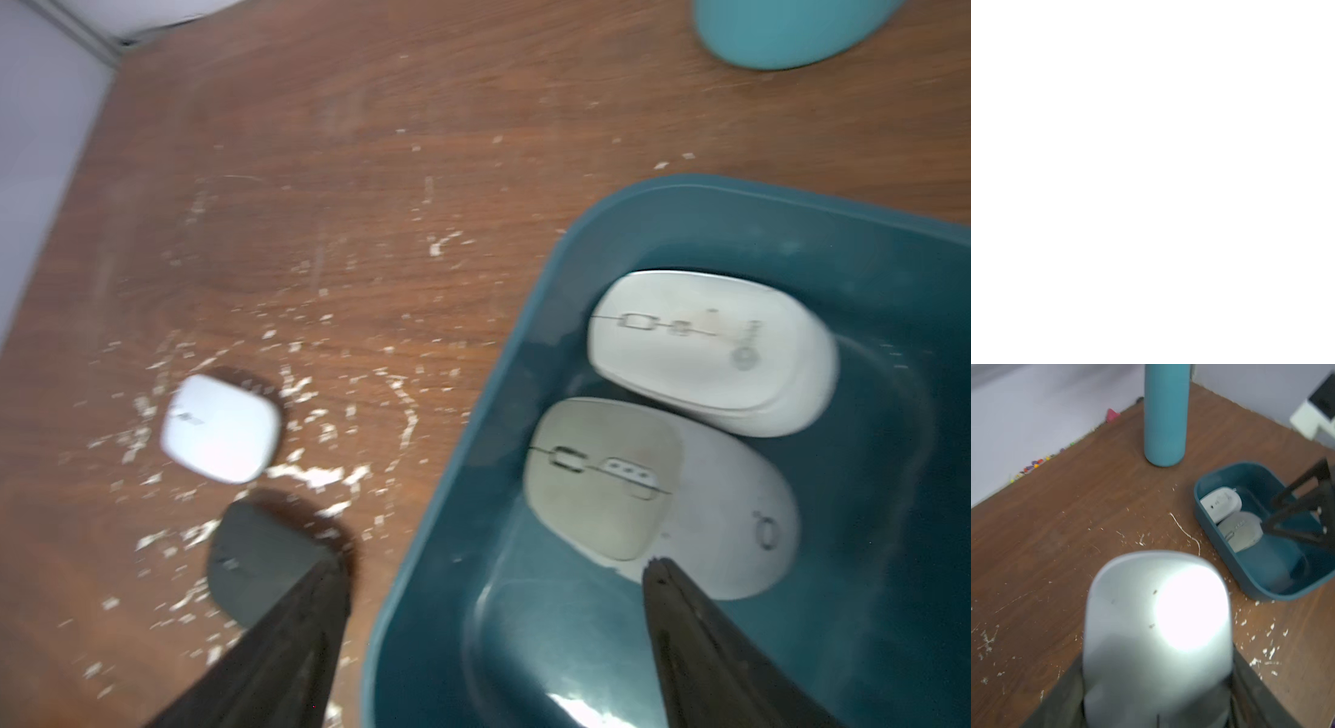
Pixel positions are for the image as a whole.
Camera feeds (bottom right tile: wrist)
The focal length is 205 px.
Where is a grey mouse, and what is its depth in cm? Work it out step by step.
Location: (1157, 632)
Opposite edges: (1083, 638), (1231, 638)
Size in the image = 1231 - 1083 = 148 px
True size ~ 5.3 cm
Distance from the camera = focal length * true size / size in the image = 205 * 5.3 / 148 = 7.3 cm
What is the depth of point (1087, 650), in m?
0.07
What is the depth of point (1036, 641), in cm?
32.4
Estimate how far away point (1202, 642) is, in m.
0.07
